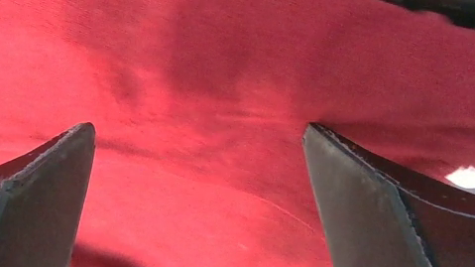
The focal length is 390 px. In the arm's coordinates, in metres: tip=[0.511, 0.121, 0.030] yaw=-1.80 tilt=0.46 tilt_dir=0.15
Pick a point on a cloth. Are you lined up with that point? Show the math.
Cloth: at (25, 32)
Where the gripper would land: (202, 120)
Offset right in the picture ≈ -0.071 m
Offset up in the picture ≈ 0.033 m
Picture right, in the arm's axes = (cos(yaw), sin(yaw)) = (cos(-1.80), sin(-1.80)) = (-0.227, -0.974)
Picture up, in the arm's axes = (-sin(yaw), cos(yaw)) = (0.974, -0.227)
Move = offset right · picture right + offset up · picture up = -0.071 · (-0.227, -0.974) + 0.033 · (0.974, -0.227) = (0.048, 0.062) m
New position = tip + move = (0.511, 0.121) + (0.048, 0.062) = (0.559, 0.183) m
Length of the move = √(0.048² + 0.062²) = 0.078 m
Lined up (within 0.02 m)? 0.078 ≥ 0.02, so no
